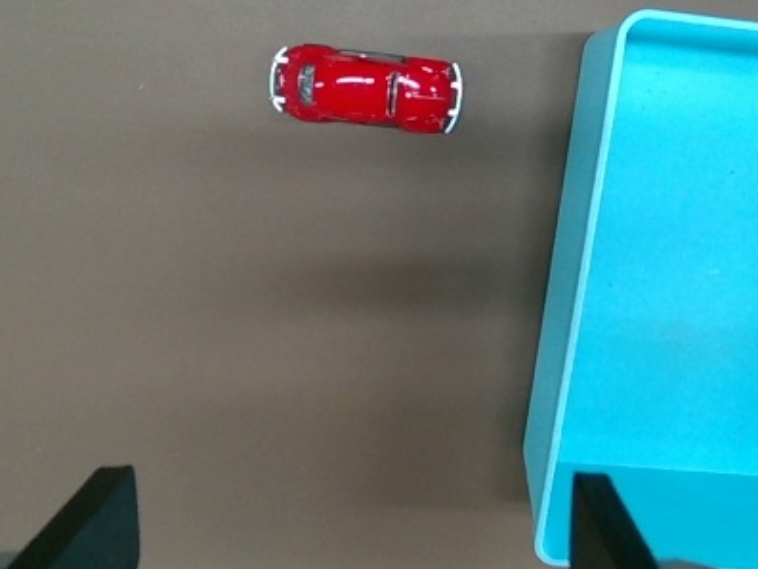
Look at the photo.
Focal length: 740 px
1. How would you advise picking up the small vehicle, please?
Grip it gently across its narrow sides, with one finger on each side of the body.
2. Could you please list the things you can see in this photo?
Toy car, blue bin, two gripper fingers
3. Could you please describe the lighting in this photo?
The lighting is fairly soft, with dim, blurry shadows across the brown surface.
4. How far do the fingertips need to slide left or right to match up with the box @ (x=558, y=335)? Use centimetres.
10.1 to the right
